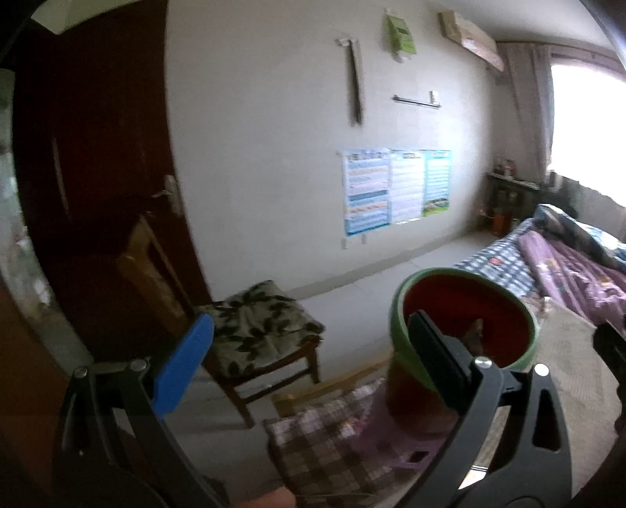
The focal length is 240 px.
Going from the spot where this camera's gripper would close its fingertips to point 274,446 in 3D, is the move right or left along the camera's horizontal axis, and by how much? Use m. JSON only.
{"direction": "left", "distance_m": 0.098}

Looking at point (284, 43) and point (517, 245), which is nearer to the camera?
point (284, 43)

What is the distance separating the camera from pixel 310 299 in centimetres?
165.3

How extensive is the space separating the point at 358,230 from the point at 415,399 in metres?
1.441

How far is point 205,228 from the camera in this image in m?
1.228

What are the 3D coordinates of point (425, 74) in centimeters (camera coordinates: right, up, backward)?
(89.2, 133.5, -137.8)

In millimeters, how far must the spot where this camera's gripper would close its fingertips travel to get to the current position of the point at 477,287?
378

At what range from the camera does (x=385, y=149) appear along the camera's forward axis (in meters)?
1.503

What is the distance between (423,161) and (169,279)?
185.5 centimetres

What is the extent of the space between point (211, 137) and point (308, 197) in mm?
661

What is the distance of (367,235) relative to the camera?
1725 mm

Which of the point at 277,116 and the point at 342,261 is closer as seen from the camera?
the point at 277,116

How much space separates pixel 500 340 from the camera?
0.295 meters

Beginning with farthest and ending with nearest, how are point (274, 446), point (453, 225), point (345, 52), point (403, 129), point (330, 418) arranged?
point (453, 225) > point (403, 129) > point (345, 52) > point (330, 418) > point (274, 446)

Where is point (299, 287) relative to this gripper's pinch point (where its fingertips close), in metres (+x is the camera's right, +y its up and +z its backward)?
(-0.085, -0.256, -1.515)

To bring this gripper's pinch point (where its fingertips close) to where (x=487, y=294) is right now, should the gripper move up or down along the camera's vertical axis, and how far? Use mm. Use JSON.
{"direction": "down", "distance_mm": 54}

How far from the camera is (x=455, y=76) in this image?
148.4 centimetres

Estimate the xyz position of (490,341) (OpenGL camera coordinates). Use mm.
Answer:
(323, -175, -319)

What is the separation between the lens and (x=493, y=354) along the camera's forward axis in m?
0.299

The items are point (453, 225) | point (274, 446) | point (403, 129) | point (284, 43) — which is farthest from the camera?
point (453, 225)

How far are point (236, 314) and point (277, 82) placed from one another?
1.165 meters

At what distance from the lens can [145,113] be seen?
0.786 meters

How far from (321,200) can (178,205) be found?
82.7 centimetres

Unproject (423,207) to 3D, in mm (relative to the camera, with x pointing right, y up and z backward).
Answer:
(952, 315, -1874)

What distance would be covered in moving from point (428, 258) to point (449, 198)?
24.29 inches

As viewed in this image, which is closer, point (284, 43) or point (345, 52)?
point (284, 43)

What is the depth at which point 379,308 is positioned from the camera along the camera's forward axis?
4.929ft
